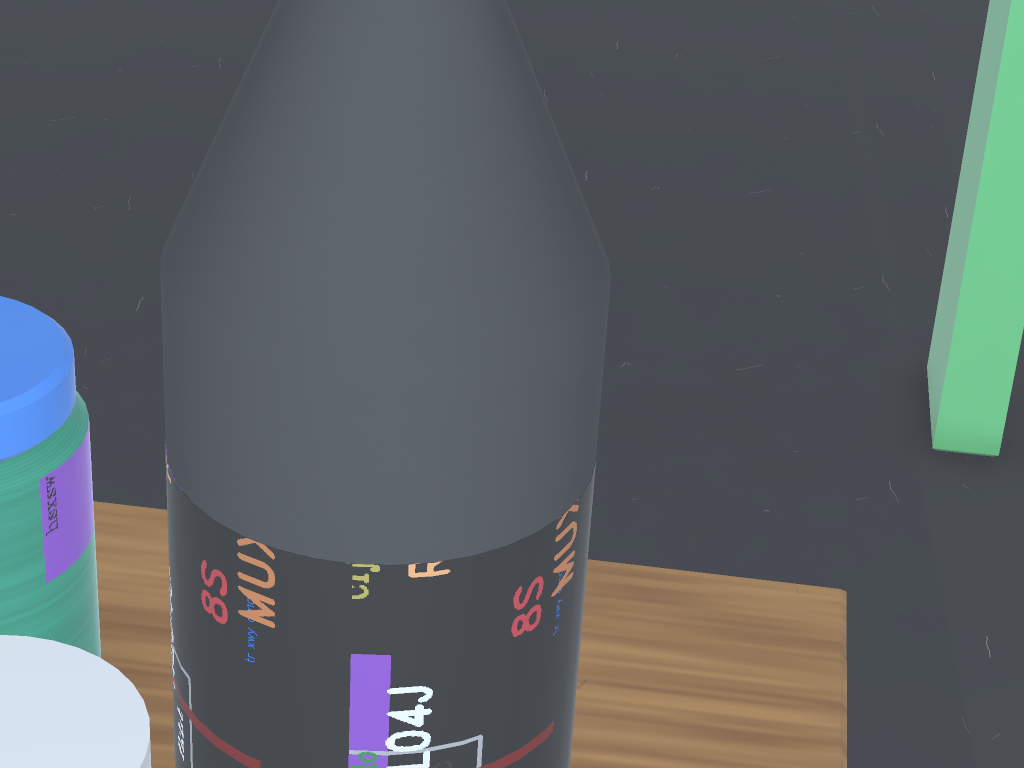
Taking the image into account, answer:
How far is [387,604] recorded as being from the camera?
14.36 inches

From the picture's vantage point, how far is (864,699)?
1.56 meters

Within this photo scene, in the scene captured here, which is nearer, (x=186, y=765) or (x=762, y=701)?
(x=186, y=765)

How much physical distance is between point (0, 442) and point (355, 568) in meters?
0.15

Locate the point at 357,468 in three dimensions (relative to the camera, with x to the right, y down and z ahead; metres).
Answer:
(-0.024, 0.013, 0.351)

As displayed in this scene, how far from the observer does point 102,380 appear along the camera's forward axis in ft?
6.18

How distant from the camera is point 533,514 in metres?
0.37

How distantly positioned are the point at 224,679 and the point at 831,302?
1733 mm

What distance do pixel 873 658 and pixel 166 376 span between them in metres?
1.29

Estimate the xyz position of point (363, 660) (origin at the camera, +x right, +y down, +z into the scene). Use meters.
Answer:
(-0.025, 0.046, 0.370)

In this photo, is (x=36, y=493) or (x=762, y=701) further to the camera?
(x=762, y=701)

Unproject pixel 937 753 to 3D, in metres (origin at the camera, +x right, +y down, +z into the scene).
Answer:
(0.291, 0.253, 1.516)

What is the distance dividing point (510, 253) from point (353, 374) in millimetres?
31

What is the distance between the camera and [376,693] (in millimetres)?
374

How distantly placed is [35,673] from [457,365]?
149mm

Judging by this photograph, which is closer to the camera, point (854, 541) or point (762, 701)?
point (762, 701)

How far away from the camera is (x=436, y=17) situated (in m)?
0.34

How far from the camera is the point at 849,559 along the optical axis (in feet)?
5.62

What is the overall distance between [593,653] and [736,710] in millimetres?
42

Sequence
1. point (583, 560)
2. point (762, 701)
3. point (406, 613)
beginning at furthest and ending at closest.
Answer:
point (762, 701) > point (583, 560) > point (406, 613)

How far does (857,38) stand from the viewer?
266.8 cm

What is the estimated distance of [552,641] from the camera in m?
0.39

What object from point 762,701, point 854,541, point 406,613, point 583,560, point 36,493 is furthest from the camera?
point 854,541
